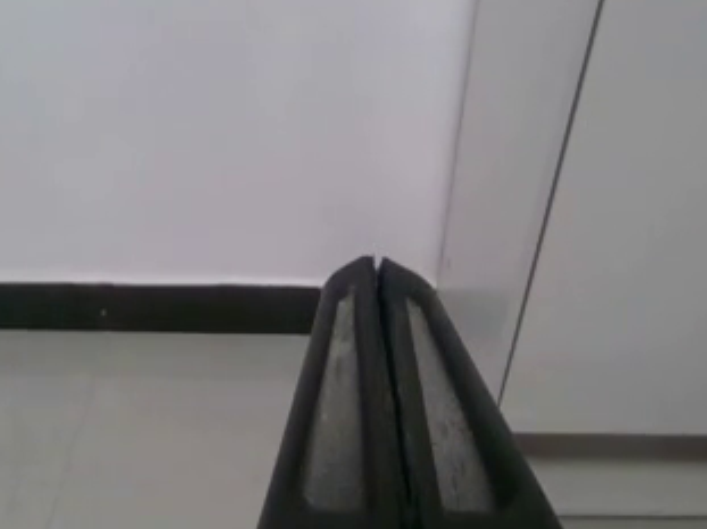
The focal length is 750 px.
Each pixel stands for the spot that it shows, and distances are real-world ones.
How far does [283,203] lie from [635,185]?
0.350 m

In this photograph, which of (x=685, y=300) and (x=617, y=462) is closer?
(x=685, y=300)

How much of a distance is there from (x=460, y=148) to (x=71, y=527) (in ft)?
1.552

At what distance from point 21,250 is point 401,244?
1.226 ft

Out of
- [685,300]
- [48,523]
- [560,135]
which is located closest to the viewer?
[560,135]

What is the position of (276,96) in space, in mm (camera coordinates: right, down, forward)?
(-68, -143, 643)

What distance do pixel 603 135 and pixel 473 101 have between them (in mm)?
208

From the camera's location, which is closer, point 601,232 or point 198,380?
point 601,232

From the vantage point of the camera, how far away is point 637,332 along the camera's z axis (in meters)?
0.515

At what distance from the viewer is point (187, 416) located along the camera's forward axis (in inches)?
27.97

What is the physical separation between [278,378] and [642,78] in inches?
18.44

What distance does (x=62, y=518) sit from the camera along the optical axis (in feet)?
2.044

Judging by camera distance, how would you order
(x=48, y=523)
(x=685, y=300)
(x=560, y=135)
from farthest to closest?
1. (x=48, y=523)
2. (x=685, y=300)
3. (x=560, y=135)

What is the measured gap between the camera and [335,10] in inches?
23.86

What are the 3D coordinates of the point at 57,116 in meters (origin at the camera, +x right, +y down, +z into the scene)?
(-0.259, -0.129, 0.643)

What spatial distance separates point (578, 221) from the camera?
0.452 meters

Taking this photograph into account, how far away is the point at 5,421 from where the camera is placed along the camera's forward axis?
0.690m

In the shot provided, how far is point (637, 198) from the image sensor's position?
44.5 centimetres

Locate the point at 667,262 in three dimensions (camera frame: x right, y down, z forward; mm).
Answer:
(196, -1, 478)

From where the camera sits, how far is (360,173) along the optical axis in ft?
2.265

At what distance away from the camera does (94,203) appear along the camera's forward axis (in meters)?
0.693

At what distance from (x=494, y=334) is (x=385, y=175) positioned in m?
0.226
